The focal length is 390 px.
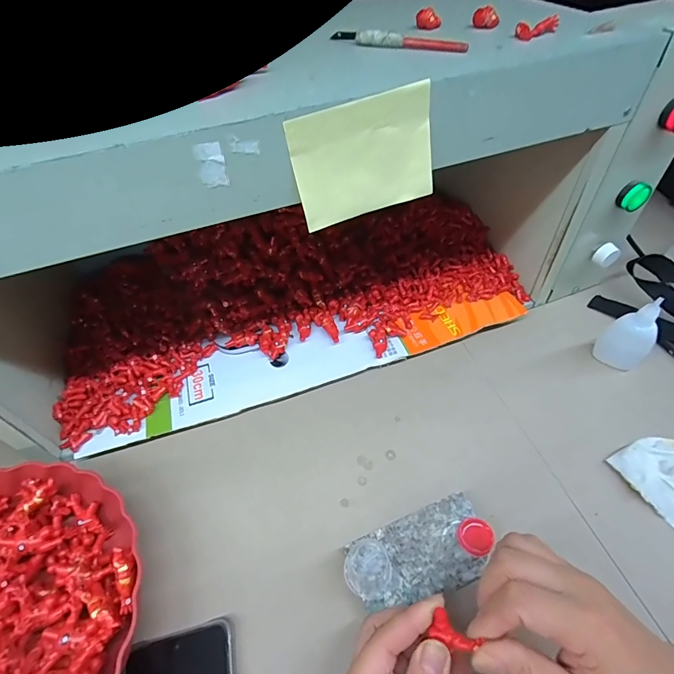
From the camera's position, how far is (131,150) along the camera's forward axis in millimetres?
221

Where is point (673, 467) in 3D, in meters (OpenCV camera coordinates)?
(0.290, 0.112, 0.338)

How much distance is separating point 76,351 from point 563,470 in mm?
534

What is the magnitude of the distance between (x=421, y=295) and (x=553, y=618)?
0.346 m

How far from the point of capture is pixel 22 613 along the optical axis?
0.278 meters

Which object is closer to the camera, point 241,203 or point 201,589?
point 241,203

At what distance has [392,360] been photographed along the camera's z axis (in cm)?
44.1

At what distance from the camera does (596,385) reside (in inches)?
17.01

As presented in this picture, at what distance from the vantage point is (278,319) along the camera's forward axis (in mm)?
474

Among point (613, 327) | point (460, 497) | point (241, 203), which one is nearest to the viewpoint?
point (241, 203)

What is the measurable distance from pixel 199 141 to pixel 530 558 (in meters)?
0.313

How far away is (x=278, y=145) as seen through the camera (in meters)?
0.246

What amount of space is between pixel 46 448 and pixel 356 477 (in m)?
0.296

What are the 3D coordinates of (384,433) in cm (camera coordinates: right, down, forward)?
(4.8, 9.7, 39.6)

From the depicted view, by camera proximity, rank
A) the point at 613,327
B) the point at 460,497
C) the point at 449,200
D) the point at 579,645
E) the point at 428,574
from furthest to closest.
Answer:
1. the point at 449,200
2. the point at 613,327
3. the point at 460,497
4. the point at 428,574
5. the point at 579,645

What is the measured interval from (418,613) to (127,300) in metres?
0.476

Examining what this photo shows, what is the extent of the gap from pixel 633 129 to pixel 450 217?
22.8 cm

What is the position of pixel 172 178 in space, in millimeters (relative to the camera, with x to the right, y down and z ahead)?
(-101, -97, 240)

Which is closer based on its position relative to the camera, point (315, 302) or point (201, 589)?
point (201, 589)

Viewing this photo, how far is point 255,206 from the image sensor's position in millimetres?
270

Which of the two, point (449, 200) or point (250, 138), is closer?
point (250, 138)

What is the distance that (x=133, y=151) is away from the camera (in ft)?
0.726

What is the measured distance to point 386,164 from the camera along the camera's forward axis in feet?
0.909
